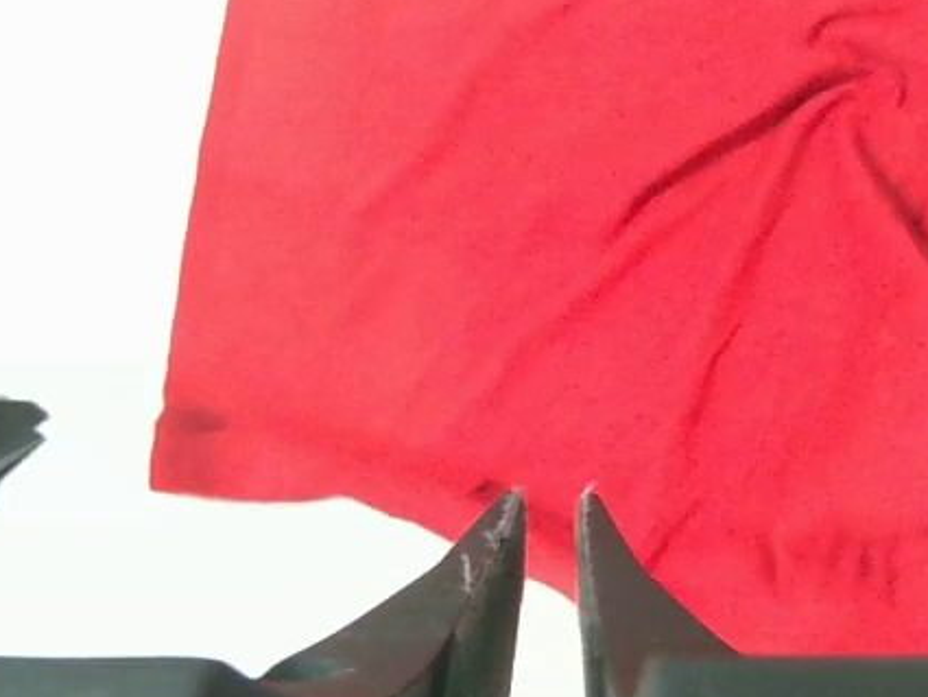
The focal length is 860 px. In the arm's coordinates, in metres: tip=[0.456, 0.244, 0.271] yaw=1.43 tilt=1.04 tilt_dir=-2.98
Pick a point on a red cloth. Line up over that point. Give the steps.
Red cloth: pixel (599, 182)
Where the gripper would land: (837, 495)
Offset right in the picture ≈ -0.113 m
Offset up in the picture ≈ 0.158 m
Picture right, in the arm's axes = (cos(yaw), sin(yaw)) = (cos(1.43), sin(1.43)) = (0.140, 0.990)
Picture up, in the arm's axes = (-sin(yaw), cos(yaw)) = (-0.990, 0.140)
Move = offset right × picture right + offset up × picture up = -0.113 × (0.140, 0.990) + 0.158 × (-0.990, 0.140) = (-0.172, -0.090) m
New position = tip + move = (0.456, 0.244) + (-0.172, -0.090) = (0.284, 0.154) m
Length of the move = √((-0.172)² + (-0.090)²) = 0.194 m
Lined up before moving (within 0.02 m)? 0.194 ≥ 0.02, so no
